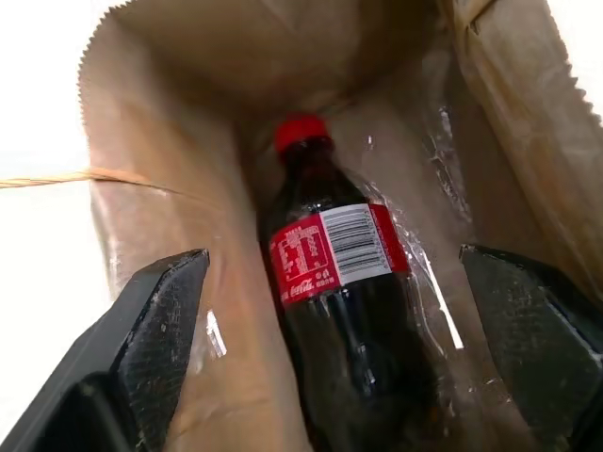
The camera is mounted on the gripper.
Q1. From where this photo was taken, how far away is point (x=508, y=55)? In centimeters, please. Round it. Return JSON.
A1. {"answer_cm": 8}

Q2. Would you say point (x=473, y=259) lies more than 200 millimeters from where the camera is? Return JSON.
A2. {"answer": false}

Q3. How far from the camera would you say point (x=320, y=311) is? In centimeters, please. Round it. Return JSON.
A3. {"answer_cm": 13}

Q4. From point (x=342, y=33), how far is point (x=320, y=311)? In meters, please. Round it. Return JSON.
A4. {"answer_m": 0.10}

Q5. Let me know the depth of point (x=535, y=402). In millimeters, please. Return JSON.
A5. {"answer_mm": 72}

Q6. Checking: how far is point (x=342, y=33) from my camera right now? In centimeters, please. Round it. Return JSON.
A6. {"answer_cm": 13}

